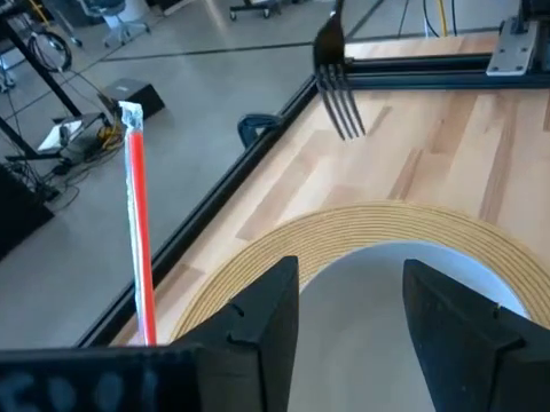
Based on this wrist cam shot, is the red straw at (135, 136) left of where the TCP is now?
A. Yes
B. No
A
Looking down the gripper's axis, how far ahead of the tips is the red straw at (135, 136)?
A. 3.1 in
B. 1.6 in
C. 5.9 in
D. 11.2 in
A
